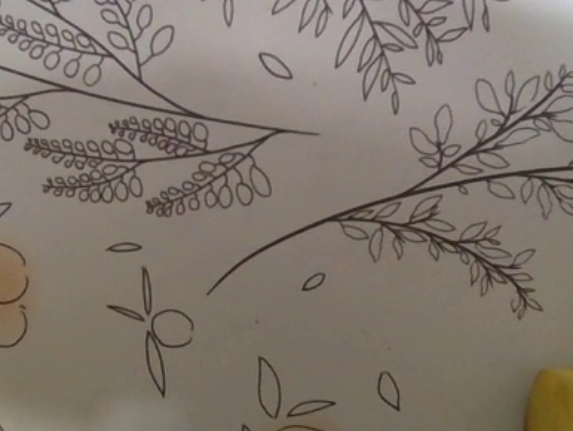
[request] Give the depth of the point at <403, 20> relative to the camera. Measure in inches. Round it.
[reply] 3 in
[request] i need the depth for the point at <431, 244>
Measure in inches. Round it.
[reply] 4 in
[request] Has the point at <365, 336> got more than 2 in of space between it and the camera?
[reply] yes
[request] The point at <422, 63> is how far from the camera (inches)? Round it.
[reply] 3 in
